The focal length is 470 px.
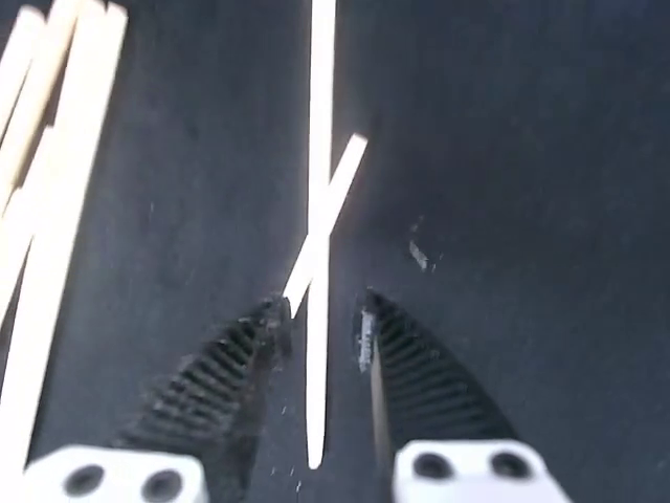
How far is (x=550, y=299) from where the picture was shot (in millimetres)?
150

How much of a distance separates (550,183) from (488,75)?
0.04m

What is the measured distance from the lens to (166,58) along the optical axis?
125 mm

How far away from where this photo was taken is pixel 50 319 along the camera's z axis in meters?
0.15

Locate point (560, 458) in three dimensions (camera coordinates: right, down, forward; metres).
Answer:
(0.084, 0.078, 0.173)

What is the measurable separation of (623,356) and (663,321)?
0.055 ft

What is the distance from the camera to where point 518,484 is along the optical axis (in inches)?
2.84

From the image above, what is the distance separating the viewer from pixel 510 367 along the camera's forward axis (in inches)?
6.26

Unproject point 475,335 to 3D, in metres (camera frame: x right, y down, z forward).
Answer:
(0.048, 0.030, 0.155)

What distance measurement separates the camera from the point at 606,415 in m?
0.17

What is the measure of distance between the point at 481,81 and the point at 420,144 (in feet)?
0.07

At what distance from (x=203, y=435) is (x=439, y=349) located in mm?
52

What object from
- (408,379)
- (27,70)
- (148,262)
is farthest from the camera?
(148,262)

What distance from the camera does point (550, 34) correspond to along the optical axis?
0.12m

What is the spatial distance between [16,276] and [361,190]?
0.347 ft

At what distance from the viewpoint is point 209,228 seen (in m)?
0.14

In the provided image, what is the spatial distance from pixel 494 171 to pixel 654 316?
0.07 metres

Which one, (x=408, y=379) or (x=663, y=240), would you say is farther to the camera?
(x=663, y=240)

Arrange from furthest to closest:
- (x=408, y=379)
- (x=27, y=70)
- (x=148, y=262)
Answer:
1. (x=148, y=262)
2. (x=27, y=70)
3. (x=408, y=379)

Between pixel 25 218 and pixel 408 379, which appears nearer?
pixel 408 379

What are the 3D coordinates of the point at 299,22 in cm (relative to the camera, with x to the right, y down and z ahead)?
(-0.7, -5.7, 12.2)

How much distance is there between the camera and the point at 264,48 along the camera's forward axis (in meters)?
0.12

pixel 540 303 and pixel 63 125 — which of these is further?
pixel 540 303
